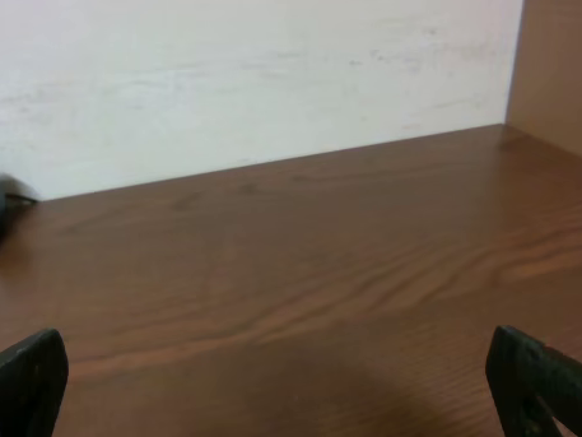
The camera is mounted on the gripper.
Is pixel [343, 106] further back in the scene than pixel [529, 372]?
Yep.

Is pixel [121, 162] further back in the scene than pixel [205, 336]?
Yep.

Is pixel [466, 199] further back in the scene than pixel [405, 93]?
Nope.

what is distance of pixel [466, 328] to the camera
About 31.4 cm.

